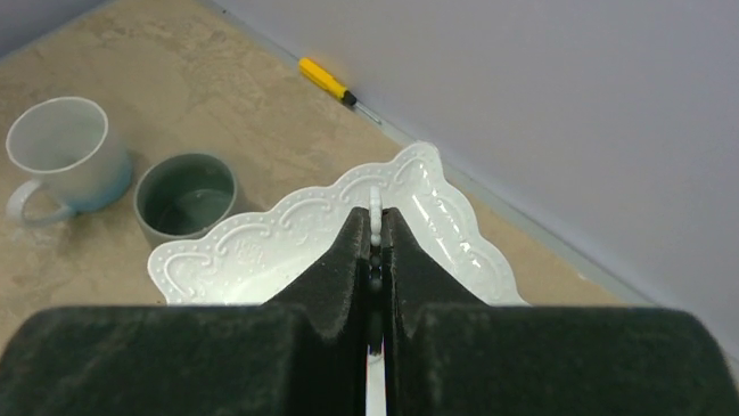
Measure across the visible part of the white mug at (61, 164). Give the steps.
Actual size ≈ 11.0 cm
Edges: (43, 102), (75, 212)
Apparent size = √((75 − 43)² + (212 − 102)²) = 115 px
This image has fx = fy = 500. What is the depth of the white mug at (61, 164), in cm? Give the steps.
Depth = focal length × actual size / apparent size = 500 × 11.0 / 115 = 47.8 cm
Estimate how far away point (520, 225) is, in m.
0.563
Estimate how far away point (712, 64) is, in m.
0.351
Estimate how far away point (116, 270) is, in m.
0.481
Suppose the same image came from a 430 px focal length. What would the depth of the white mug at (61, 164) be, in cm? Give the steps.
Depth = focal length × actual size / apparent size = 430 × 11.0 / 115 = 41.1 cm
